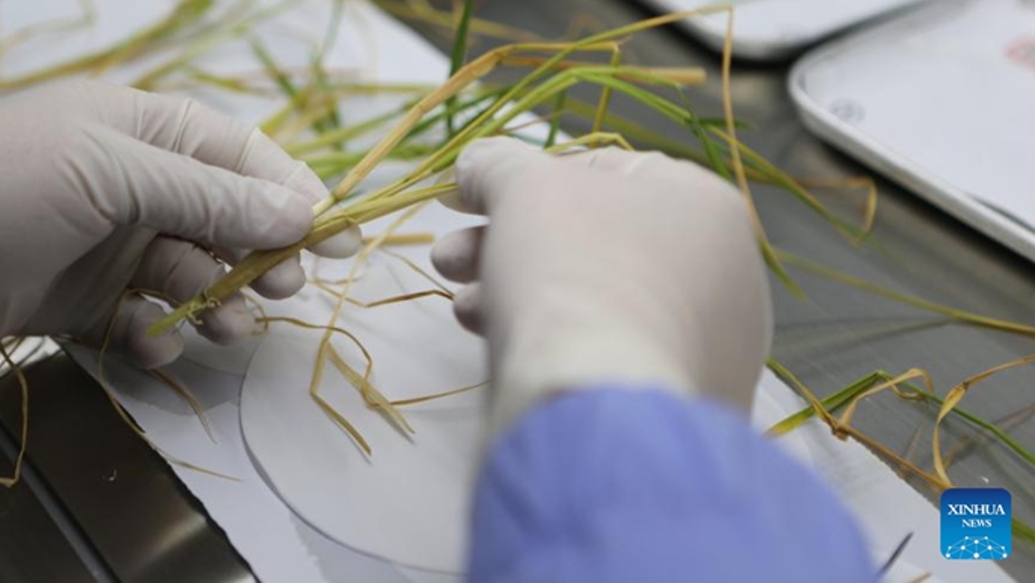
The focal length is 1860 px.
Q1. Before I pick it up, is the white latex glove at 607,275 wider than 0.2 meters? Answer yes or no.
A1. no

